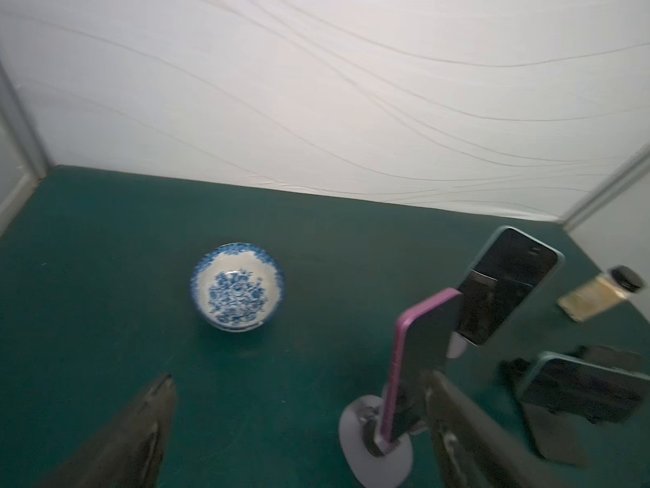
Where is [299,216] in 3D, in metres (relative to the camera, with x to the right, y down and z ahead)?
(-0.052, -0.050, 0.522)

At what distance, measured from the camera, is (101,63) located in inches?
13.96

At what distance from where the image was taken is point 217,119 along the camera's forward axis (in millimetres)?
443

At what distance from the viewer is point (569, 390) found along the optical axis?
0.357m

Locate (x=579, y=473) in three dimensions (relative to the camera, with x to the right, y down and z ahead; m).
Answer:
(0.312, 0.265, 0.383)

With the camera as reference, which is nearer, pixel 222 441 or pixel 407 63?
pixel 222 441

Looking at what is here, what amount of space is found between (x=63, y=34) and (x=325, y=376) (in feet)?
1.811

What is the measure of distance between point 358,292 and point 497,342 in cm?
23.4

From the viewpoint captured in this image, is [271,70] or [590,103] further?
[590,103]

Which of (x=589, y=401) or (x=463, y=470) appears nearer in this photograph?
(x=463, y=470)

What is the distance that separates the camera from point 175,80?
1.274 ft

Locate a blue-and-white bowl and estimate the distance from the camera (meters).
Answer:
(238, 287), 0.382 meters

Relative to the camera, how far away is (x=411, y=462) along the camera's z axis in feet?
1.080

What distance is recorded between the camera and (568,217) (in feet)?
2.579

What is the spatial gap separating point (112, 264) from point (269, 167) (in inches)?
12.06

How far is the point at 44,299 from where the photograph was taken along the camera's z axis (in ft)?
1.005

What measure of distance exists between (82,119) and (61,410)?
1.320 ft

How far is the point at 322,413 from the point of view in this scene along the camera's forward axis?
0.331 metres
